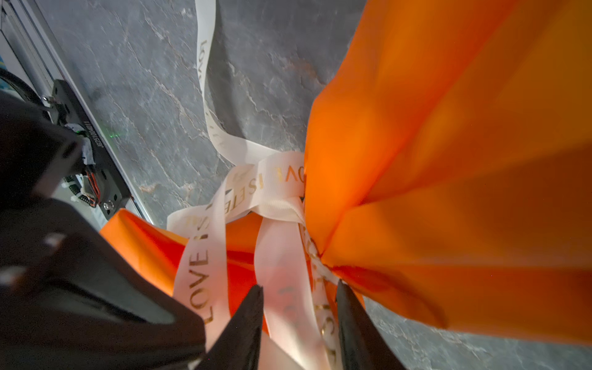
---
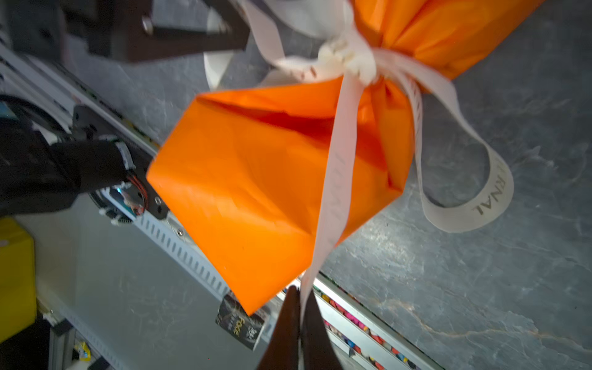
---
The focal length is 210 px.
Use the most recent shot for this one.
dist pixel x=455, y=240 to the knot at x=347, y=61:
17.4cm
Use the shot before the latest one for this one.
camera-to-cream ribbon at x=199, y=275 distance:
10.2cm
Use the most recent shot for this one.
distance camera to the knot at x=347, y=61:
11.2cm
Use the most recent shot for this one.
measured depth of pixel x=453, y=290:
19.4cm
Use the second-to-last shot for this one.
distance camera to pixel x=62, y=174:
8.1cm
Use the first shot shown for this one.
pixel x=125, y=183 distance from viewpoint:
27.9cm
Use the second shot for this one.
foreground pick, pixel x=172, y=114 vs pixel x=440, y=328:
pixel x=440, y=328
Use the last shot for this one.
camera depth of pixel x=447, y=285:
19.5cm
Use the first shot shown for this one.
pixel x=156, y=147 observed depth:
23.2cm
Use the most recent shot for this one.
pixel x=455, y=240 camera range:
18.5cm
